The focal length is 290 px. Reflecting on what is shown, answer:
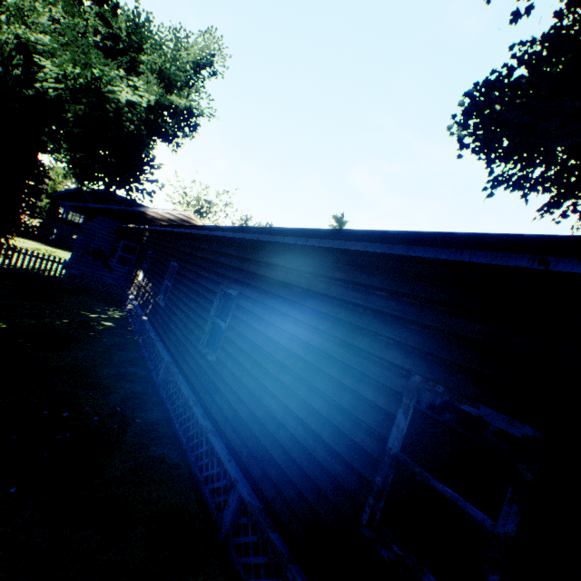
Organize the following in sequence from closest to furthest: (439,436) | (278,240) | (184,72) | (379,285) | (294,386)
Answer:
1. (278,240)
2. (379,285)
3. (294,386)
4. (439,436)
5. (184,72)

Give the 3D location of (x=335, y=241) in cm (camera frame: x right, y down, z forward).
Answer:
(36, -40, 233)

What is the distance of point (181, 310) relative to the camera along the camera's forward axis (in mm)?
8562

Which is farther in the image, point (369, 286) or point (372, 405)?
point (369, 286)

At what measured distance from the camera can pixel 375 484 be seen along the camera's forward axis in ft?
9.15

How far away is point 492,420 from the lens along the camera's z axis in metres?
2.23

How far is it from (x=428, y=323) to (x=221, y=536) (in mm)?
4422

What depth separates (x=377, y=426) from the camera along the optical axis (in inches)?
116

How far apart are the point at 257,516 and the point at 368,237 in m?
3.85

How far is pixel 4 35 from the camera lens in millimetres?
22422

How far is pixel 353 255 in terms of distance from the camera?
2.35 meters

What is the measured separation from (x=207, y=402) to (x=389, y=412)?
4.09 meters

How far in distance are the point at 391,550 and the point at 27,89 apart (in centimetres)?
1637

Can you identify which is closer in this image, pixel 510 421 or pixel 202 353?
pixel 510 421

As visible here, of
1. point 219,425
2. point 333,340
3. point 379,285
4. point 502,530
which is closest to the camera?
point 502,530

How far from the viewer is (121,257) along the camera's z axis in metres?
26.3

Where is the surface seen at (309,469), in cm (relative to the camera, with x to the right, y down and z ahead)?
(22, 213, 346)

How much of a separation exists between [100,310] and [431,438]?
1531cm

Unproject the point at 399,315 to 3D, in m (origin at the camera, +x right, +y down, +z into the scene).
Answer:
(1.16, 0.26, 3.08)

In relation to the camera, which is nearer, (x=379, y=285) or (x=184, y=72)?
(x=379, y=285)

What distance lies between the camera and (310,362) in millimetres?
3916

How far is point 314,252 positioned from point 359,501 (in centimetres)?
275

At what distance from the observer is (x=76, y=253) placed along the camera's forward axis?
16375 millimetres
